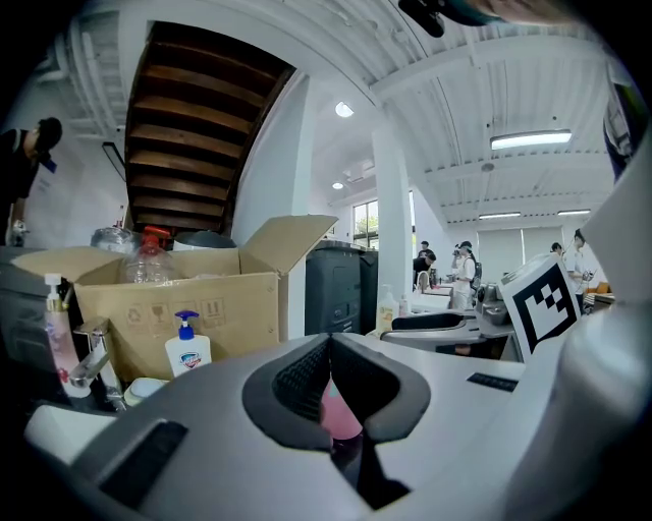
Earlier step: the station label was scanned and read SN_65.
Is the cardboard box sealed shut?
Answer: No, it's open.
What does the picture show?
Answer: A gripper holds something pink near a faucet, pump bottles and an open cardboard box, with wooden stairs and several people in a bright white room behind.
the white column at (392,225) further than 70in from cam
Answer: no
What is the Euclidean distance between the white column at (392,225) and the spot at (263,319), in inches?
Answer: 44.7
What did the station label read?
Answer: The station label read SN_65.
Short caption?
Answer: Gripper view of a cluttered washing area
Quick one: the spot at (250,333) nearer the lens than the spot at (410,164)?
Answer: yes
